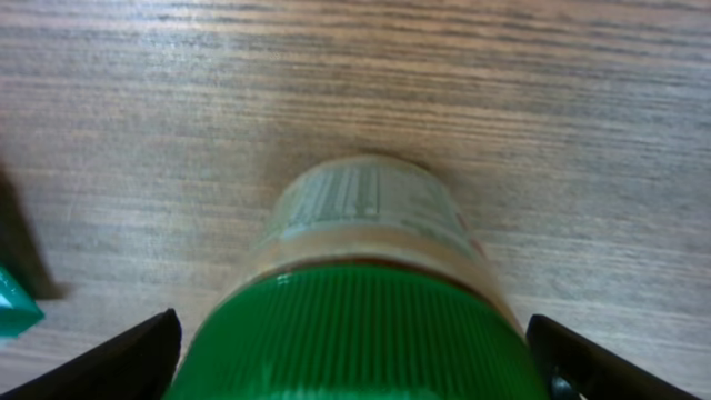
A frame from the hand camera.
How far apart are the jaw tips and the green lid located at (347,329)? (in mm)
Approximately 39 millimetres
